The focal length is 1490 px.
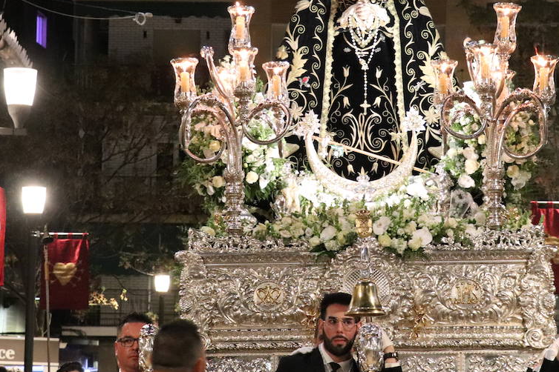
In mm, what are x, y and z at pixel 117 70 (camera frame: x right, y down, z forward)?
(-3344, -2403, 30833)

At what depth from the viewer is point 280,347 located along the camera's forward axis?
10.4 m

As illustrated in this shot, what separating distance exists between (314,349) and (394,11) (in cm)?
430

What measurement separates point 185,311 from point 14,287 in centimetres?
2198

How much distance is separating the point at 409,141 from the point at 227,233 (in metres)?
1.79

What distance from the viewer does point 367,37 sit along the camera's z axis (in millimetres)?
11740

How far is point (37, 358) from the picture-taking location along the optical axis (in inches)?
1382

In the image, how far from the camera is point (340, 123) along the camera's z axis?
38.2ft

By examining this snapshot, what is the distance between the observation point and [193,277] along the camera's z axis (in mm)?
10523

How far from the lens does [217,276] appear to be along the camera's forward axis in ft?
34.5

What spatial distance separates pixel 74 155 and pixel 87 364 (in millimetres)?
7686

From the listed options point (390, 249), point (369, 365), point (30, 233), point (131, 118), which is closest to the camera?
point (369, 365)

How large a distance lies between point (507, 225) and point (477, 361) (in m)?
1.03

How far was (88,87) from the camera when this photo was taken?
30624mm

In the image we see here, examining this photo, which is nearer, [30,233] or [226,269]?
[226,269]

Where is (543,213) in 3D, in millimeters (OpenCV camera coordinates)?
(3420, 352, 19152)

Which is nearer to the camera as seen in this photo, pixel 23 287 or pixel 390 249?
pixel 390 249

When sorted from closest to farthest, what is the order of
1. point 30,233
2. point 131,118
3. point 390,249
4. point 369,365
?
1. point 369,365
2. point 390,249
3. point 30,233
4. point 131,118

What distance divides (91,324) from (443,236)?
26.9 metres

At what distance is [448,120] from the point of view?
35.4 feet

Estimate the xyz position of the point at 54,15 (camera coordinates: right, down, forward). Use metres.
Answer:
(-5.56, -4.22, 36.93)

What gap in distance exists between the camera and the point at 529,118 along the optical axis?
36.6 feet

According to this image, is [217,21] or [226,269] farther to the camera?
[217,21]
